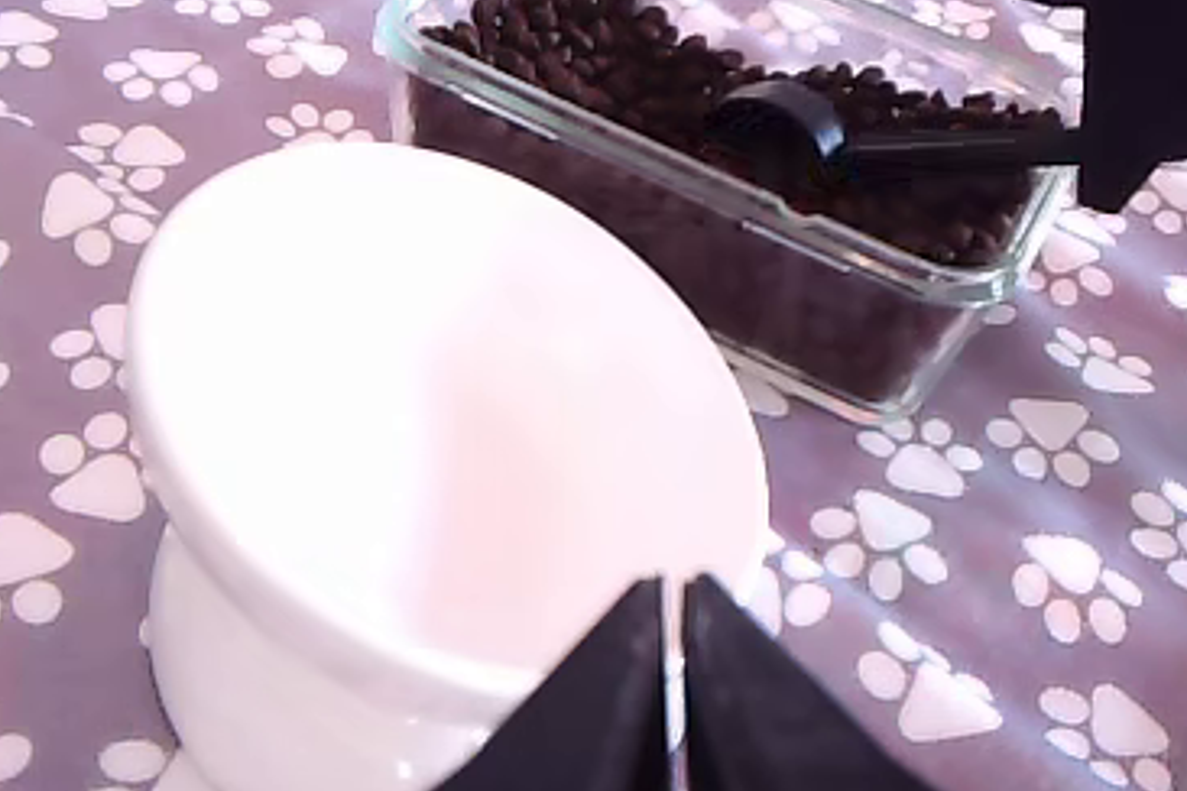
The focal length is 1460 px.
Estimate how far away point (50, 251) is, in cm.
38.7
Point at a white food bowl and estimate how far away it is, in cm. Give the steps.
Position in the image: (429, 413)
Endpoints: (153, 599), (646, 270)
Apparent span = sqrt((646 - 153)^2 + (599 - 270)^2) = 593 px
Actual span ≈ 12.5 cm
Distance = focal length * actual span / apparent span = 1460 * 12.5 / 593 = 30.8 cm
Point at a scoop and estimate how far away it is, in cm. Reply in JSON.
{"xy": [776, 124], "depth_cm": 41.4}
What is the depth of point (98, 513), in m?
0.331
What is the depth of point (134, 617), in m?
0.313
